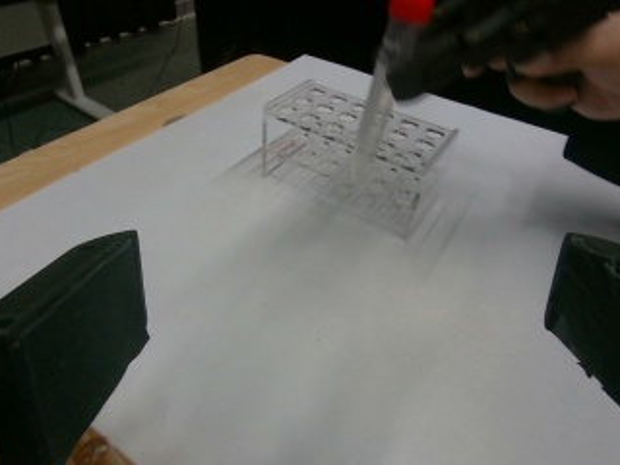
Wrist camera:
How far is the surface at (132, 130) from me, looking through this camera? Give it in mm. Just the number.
496
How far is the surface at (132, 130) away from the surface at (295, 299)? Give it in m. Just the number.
0.322
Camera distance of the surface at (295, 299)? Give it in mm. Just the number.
308
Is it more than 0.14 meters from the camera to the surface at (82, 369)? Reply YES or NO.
NO
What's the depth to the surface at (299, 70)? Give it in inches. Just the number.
24.1
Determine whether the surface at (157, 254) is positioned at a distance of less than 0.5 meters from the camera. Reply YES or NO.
YES
